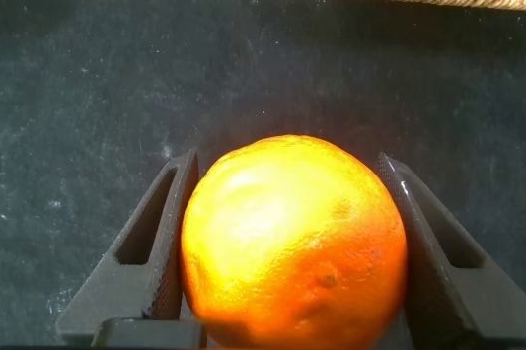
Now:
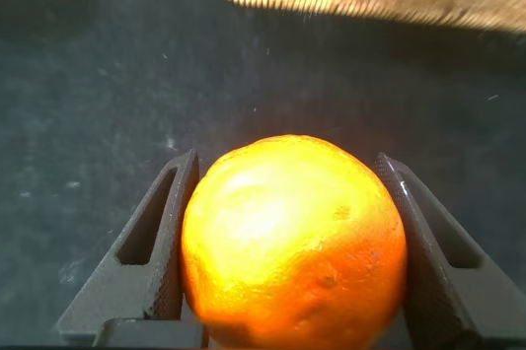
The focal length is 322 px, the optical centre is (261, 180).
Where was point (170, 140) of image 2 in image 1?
[166, 148]
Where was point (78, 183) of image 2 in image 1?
[62, 202]
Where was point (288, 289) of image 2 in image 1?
moved
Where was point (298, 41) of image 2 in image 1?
[311, 29]
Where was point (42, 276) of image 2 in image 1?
[27, 308]
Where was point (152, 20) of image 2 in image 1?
[140, 7]
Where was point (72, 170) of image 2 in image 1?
[54, 186]
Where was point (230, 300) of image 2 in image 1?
moved
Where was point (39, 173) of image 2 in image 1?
[17, 190]
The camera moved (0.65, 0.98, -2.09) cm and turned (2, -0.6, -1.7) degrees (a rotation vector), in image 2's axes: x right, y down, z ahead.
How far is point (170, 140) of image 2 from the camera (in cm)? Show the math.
Match in image 1: (166, 148)
Lens distortion: small
With the camera's turn undone = (166, 148) rotated by (-2, 0.6, 1.7) degrees = (171, 157)
Disparity in y = 157 − 140 = 17 px
Pixels from centre = 157 − 180 = -23 px
Depth = (focal length × move down − pixels from centre × move ahead) ÷ disparity = (322 × 0.98 − (-23) × (-2.09)) ÷ 17 = (315.56 − 48.07) ÷ 17 = 267.49 ÷ 17 = 15.7 cm
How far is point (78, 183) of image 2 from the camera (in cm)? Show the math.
Match in image 1: (62, 202)
Lens distortion: small
With the camera's turn undone = (62, 202) rotated by (-2, 0.6, 1.7) degrees = (65, 207)
Disparity in y = 207 − 183 = 24 px
Pixels from centre = 207 − 180 = 27 px
Depth = (focal length × move down − pixels from centre × move ahead) ÷ disparity = (322 × 0.98 − 27 × (-2.09)) ÷ 24 = (315.56 − (-56.43)) ÷ 24 = 371.99 ÷ 24 = 15.5 cm
